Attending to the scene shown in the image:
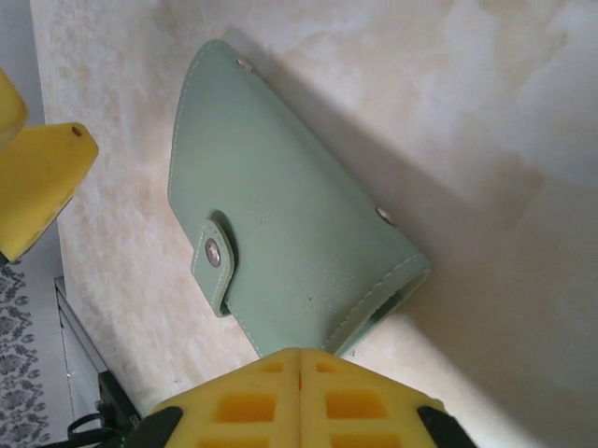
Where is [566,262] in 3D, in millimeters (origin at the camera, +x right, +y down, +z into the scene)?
(54, 7, 73)

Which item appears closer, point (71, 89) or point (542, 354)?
point (542, 354)

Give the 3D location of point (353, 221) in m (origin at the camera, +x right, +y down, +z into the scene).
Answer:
(0.013, -0.002, 0.088)

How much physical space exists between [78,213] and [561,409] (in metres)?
0.40

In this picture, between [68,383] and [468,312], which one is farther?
[68,383]

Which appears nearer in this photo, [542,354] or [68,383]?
[542,354]

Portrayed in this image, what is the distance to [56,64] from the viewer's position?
0.33 meters

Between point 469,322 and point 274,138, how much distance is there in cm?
7.0

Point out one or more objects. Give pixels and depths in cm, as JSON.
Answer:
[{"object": "card holder", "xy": [280, 232], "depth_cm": 10.3}]

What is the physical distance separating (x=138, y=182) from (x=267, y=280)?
0.16 meters

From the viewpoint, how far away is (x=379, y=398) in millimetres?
68

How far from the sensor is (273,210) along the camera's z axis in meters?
0.10

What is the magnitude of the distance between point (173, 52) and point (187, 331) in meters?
0.15

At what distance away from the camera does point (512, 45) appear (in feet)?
0.24

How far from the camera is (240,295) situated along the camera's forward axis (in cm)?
12.6

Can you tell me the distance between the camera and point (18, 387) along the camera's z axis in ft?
1.69

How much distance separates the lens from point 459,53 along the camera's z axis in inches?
3.20

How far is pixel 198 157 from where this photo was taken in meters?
0.13
